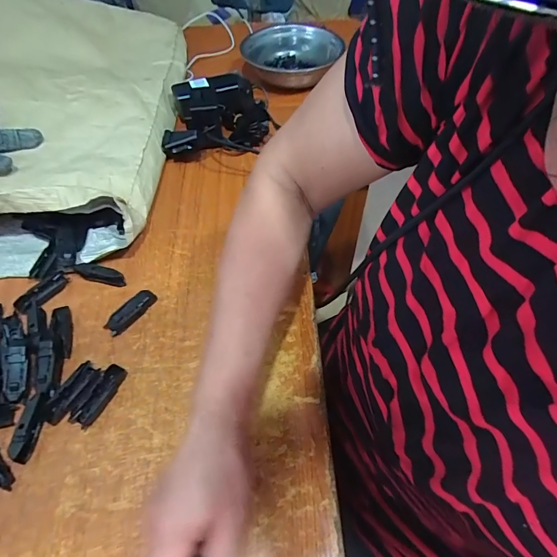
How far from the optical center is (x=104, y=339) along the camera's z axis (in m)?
0.444

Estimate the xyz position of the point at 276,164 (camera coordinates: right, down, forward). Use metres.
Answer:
(-0.002, -0.099, 0.331)

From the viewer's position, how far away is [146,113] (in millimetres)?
627

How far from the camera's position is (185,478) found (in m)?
0.269

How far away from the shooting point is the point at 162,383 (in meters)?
0.414

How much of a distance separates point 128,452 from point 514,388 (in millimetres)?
339

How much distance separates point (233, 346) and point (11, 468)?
0.847 ft

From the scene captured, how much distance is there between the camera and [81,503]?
349 millimetres

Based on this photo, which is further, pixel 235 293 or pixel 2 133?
pixel 2 133

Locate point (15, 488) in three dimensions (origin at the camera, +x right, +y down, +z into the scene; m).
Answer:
(-0.246, 0.197, 0.358)

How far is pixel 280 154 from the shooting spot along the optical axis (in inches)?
12.85

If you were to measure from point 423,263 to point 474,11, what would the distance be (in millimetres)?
139

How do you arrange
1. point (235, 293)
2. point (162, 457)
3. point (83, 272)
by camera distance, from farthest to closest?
point (83, 272), point (162, 457), point (235, 293)

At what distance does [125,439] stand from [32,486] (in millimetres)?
89

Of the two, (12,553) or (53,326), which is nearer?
(12,553)

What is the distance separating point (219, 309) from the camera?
0.319 meters

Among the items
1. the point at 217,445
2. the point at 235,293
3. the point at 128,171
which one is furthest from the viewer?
the point at 128,171

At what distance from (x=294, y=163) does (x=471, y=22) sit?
15.4cm

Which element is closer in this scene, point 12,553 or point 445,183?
point 445,183

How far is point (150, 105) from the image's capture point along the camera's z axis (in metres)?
0.650

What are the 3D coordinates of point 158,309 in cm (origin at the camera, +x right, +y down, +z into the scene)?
(-14.8, 3.8, 47.1)

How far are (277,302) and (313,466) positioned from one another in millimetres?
164

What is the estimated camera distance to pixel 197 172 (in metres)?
0.610
